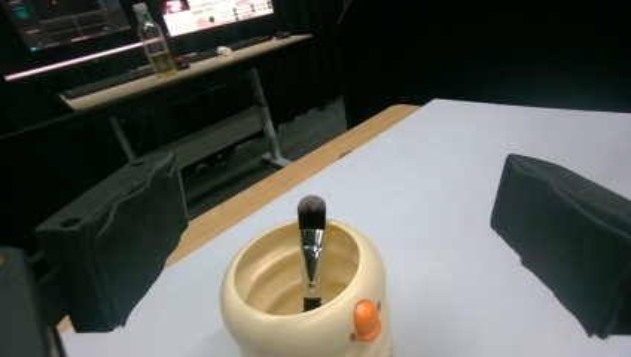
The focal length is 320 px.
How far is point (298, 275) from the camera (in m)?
0.259
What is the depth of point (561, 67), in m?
0.678
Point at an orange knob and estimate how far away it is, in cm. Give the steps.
Location: (365, 320)
Opposite edges: (363, 299), (369, 339)
Span in pixels = √((369 - 363)² + (339 - 299)²) = 40 px
True span ≈ 2.1 cm
Depth = focal length · true span / span in pixels = 320 · 2.1 / 40 = 16.8 cm
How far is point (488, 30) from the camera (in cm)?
78.7
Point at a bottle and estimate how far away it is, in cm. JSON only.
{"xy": [157, 46], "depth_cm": 117.0}
